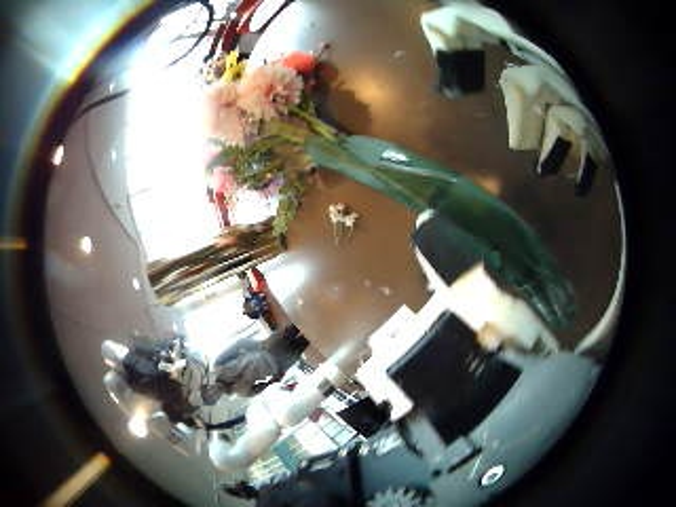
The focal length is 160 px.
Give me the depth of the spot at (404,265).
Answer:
15.2 centimeters
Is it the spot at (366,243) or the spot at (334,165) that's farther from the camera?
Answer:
The spot at (366,243)
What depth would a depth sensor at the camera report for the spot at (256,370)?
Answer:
99.3 centimeters
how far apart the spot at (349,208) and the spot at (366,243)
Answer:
4.5 centimeters
